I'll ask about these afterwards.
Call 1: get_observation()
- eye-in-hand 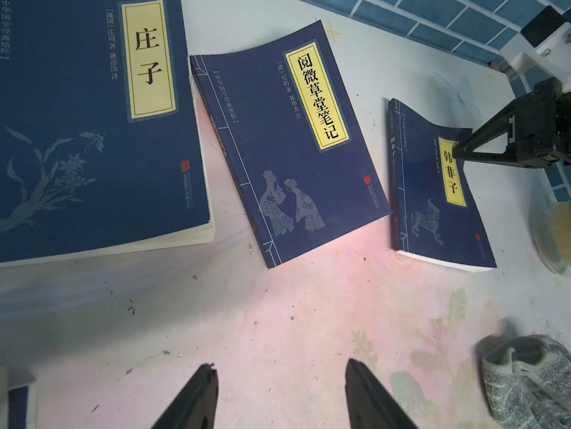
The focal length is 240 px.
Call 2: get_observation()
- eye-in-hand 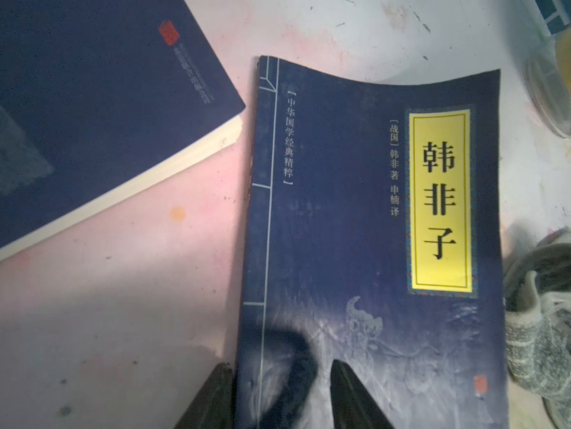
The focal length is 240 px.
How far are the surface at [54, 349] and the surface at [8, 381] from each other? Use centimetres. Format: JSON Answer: {"estimate_cm": 1.3}
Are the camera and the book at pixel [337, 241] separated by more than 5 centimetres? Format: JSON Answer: {"estimate": true}
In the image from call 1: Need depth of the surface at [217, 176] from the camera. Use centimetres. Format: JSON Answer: {"estimate_cm": 19.7}
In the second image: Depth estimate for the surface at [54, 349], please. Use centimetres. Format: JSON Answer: {"estimate_cm": 7.5}
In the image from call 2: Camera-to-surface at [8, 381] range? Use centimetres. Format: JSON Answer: {"estimate_cm": 6.9}
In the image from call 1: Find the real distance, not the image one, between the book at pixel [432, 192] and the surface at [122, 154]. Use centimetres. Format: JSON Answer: {"estimate_cm": 30.8}
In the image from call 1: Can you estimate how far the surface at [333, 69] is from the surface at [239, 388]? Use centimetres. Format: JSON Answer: {"estimate_cm": 25.9}
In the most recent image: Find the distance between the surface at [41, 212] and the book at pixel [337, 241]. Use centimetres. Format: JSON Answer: {"estimate_cm": 11.1}
